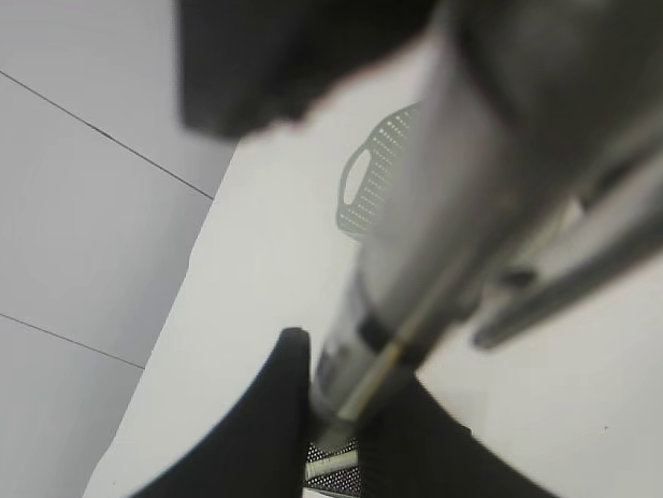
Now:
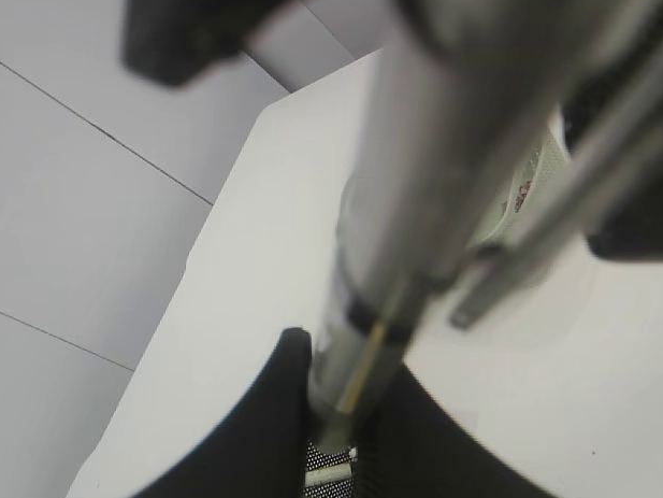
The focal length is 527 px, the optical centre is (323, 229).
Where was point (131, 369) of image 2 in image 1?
[141, 367]
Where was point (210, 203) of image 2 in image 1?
[210, 197]
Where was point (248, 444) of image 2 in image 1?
on the gripper
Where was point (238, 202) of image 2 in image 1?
[238, 196]
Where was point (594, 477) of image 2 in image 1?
[603, 454]
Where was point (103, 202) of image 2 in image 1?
[104, 203]
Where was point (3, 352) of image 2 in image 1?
[12, 356]
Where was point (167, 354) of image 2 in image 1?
[174, 351]
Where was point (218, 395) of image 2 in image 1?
[227, 389]
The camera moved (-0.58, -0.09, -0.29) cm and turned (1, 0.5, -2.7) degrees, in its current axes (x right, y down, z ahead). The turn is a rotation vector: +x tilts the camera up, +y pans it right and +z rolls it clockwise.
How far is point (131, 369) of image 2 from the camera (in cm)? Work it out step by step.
In image 1: (141, 367)
Lens distortion: small
With the camera's turn undone = (141, 367) rotated by (-1, -0.5, 2.7) degrees = (128, 368)
Disparity in x = 128 - 131 = -3 px, too small to triangulate
Depth by eye ≈ 95.3 cm
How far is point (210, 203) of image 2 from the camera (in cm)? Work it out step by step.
In image 1: (210, 197)
Lens distortion: small
With the camera's turn undone = (210, 197) rotated by (-1, -0.5, 2.7) degrees = (207, 201)
Disparity in x = 207 - 210 = -3 px, too small to triangulate
Depth by eye ≈ 110.0 cm
